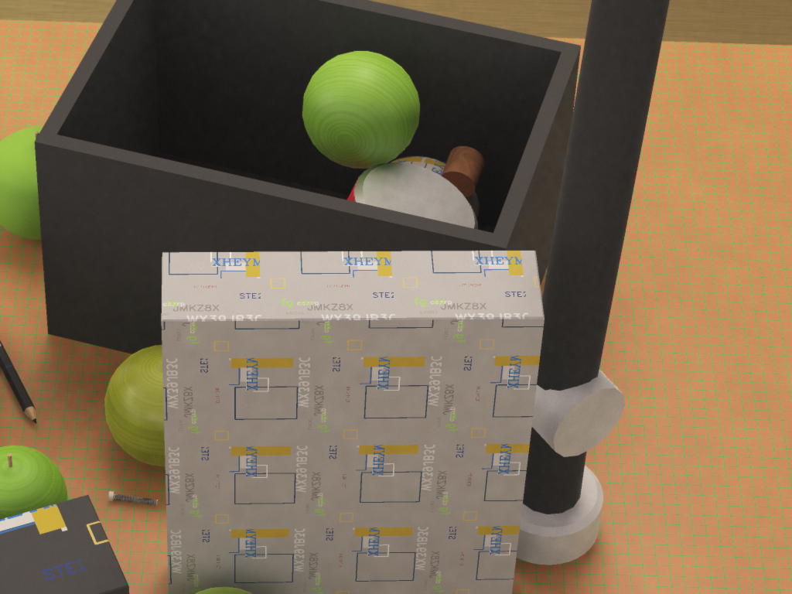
More than 0.99 m between the camera and the bolt at column 131, row 499? Reply YES or NO.
Answer:
YES
What distance separates the box at column 347, row 419 from the camera in m? Digits only.
Answer:
1.46
What distance is the cylinder at column 464, row 168 from the camera at in m? Digits only.
Answer:
1.75
how far away is pixel column 469, row 512 from the camera in this shot
[m] Digits only.
Answer:
1.52
does pixel column 84, row 425 exceed 0.8 m in distance from the camera
Reply YES or NO.
Answer:
YES
Check whether pixel column 345, row 38 lies at a greater depth than pixel column 228, row 416. Reply YES or NO.
Answer:
YES
dist the bolt at column 131, row 499 to the box at column 347, row 419 in m? Digits only.
Answer:
0.24
